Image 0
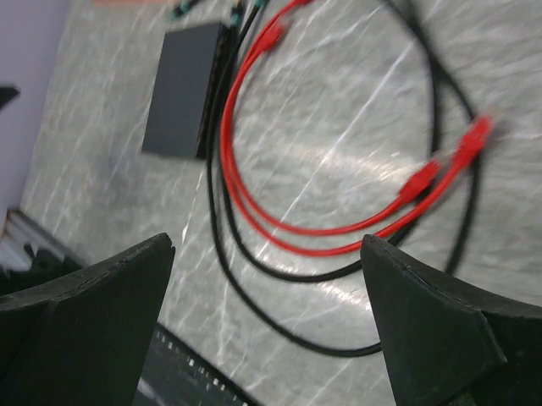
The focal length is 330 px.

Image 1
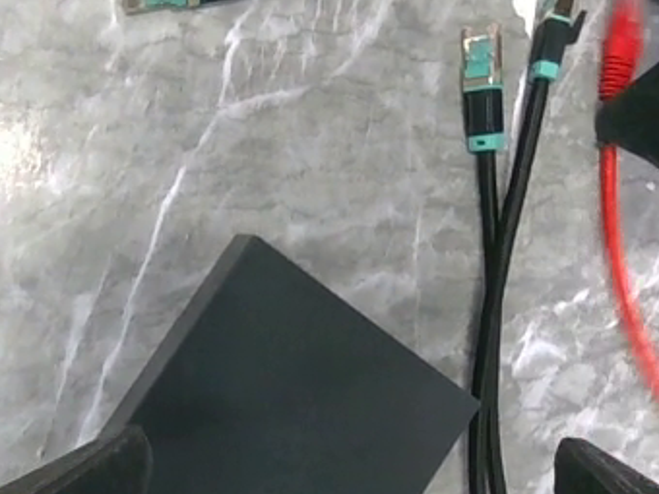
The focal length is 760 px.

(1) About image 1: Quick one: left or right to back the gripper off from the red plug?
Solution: left
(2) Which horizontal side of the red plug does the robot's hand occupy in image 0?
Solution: left
